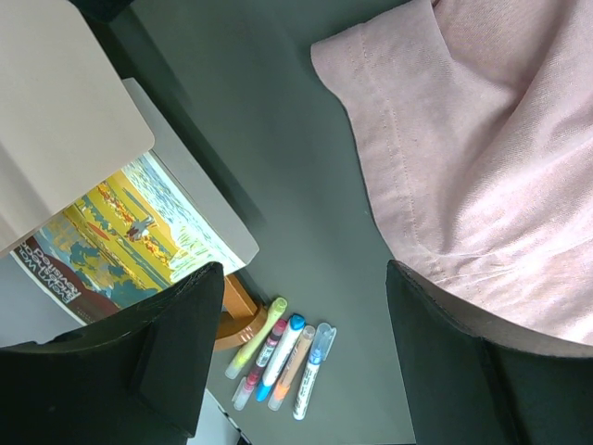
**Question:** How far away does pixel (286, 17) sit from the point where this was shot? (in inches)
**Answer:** 7.7in.

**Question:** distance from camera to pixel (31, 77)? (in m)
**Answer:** Roughly 0.194m from the viewpoint.

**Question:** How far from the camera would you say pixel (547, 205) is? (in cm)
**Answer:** 18.0cm.

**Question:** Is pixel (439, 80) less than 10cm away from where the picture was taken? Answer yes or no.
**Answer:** no

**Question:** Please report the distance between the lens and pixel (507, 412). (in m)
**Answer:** Looks like 0.061m.

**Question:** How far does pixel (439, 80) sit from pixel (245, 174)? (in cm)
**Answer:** Around 13.6cm, point to point.

